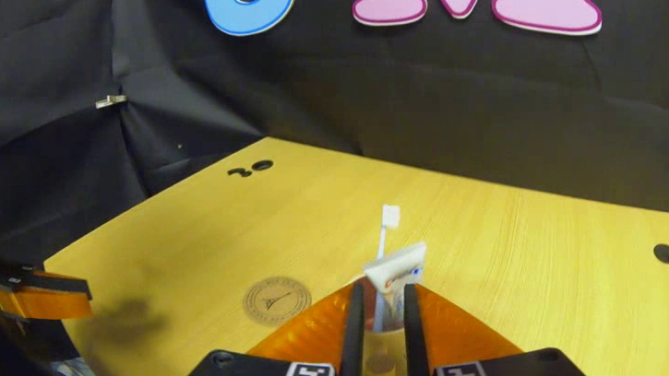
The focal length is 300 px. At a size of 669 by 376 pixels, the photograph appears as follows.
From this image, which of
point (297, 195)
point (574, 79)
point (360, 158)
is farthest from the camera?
point (360, 158)

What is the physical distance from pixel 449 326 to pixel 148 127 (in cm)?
102.1

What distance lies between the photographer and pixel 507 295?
0.922ft

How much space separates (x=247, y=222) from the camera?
1.661 feet

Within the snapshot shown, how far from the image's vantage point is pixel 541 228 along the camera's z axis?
358 millimetres

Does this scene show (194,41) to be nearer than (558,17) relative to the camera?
No

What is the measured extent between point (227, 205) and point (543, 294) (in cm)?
54.9

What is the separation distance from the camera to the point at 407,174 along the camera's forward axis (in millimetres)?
566

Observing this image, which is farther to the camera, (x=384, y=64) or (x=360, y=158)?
(x=360, y=158)

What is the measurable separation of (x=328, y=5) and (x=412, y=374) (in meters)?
0.54

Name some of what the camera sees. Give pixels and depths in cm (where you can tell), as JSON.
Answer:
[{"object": "cup", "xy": [380, 361]}, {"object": "coaster", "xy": [275, 299], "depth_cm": 34.9}, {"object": "toothbrush", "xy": [388, 223]}, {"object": "toothpaste", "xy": [397, 269]}]

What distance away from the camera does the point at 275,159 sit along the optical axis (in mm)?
725

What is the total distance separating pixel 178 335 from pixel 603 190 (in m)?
0.68

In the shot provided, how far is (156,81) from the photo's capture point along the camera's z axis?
0.76 metres

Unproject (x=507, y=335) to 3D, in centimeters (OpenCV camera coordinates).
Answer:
(16.8, 18.3, 23.6)

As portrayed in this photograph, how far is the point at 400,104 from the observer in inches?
19.04

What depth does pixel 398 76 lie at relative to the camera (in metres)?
0.45

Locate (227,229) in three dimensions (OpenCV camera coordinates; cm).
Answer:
(-18.8, 8.4, 49.5)
